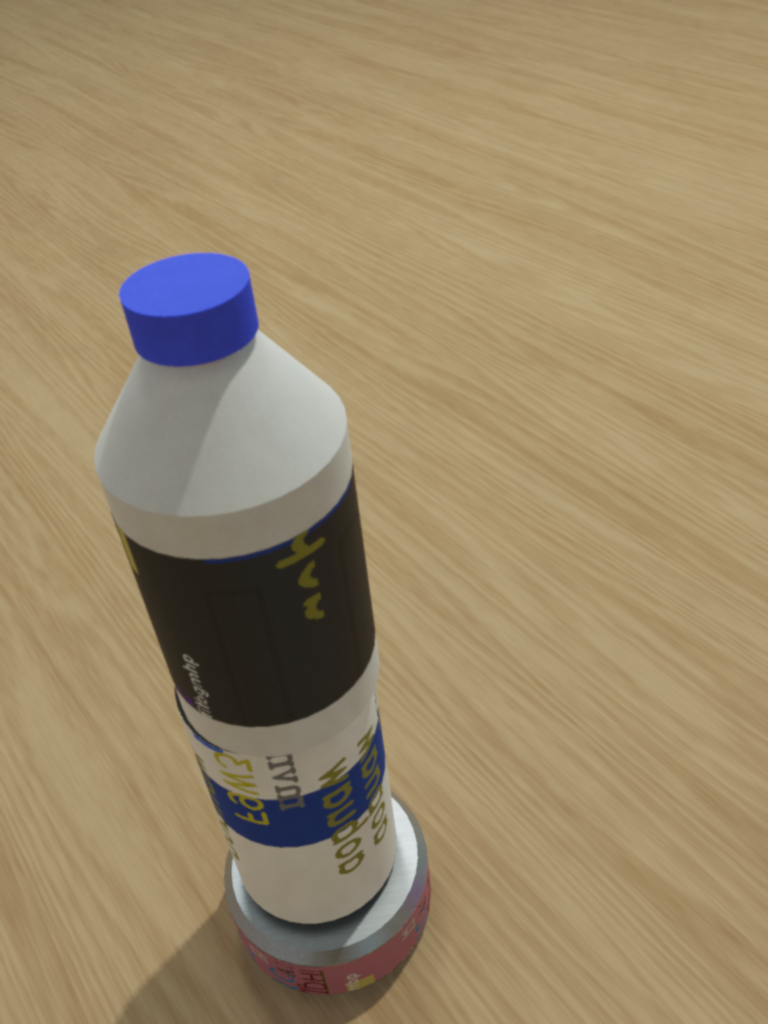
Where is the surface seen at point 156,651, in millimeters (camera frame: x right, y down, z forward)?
(-128, 78, 530)

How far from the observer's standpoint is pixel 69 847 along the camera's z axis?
1.453ft

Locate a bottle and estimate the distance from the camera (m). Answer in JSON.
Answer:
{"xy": [238, 514], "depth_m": 0.222}

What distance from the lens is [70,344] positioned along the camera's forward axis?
79.6cm

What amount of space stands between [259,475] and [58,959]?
0.291 meters

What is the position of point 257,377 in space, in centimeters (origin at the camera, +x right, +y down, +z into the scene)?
(-3.0, -3.2, 22.3)

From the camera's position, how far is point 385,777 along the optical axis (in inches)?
13.76

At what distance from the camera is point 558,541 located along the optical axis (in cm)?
56.9

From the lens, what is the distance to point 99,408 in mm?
720

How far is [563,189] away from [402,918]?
2.526ft

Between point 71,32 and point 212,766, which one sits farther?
point 71,32

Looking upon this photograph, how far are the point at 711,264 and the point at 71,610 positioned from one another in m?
0.591

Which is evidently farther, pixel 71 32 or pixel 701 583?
pixel 71 32

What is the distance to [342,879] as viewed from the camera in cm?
34.9

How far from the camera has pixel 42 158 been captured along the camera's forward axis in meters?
1.138

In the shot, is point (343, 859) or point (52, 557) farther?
point (52, 557)

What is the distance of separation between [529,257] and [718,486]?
0.337 metres

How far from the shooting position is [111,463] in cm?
23.1
